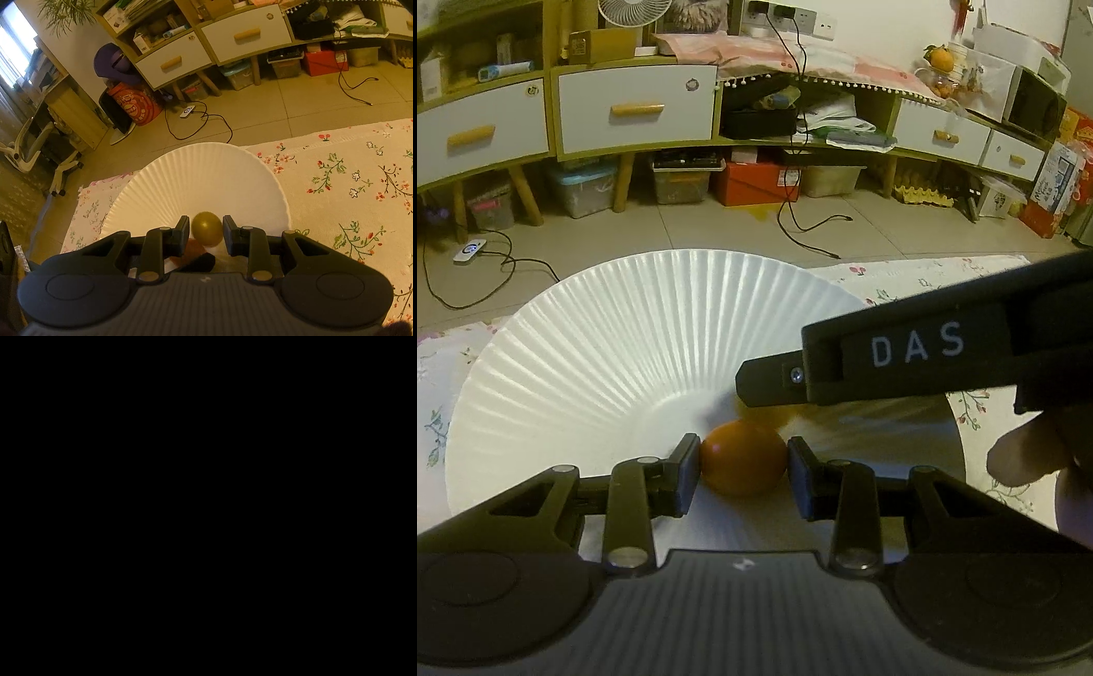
the point at (201, 265) distance from viewpoint (inches): 5.7
the point at (87, 150) vs the fruit at (207, 228) closest: fruit at (207, 228)
the point at (118, 223) range from camera (inches): 8.5
the point at (187, 180) depth (from camera) (inches): 8.6
